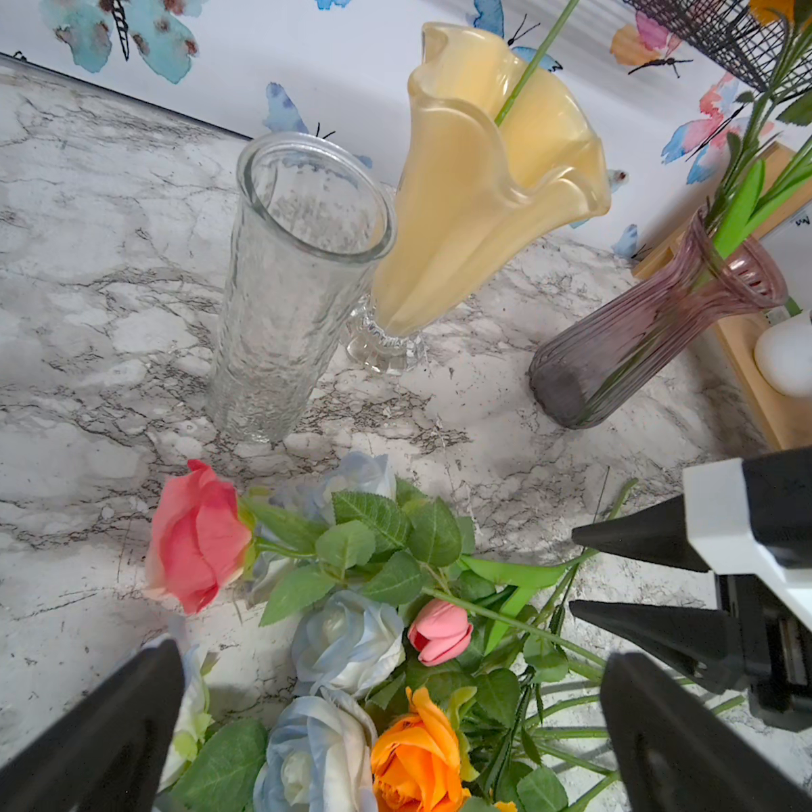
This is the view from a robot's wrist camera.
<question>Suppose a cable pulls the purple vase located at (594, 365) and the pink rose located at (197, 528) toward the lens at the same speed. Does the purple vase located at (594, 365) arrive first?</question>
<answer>No</answer>
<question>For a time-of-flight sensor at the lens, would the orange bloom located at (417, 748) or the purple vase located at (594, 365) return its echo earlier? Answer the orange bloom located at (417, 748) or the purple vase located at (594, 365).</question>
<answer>The orange bloom</answer>
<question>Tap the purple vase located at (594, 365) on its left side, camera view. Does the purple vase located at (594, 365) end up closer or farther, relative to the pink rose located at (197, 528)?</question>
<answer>Farther</answer>
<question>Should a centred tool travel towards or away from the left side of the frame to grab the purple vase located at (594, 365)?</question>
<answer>Away from</answer>
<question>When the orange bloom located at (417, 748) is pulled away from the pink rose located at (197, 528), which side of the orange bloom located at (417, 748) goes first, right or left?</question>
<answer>Right</answer>
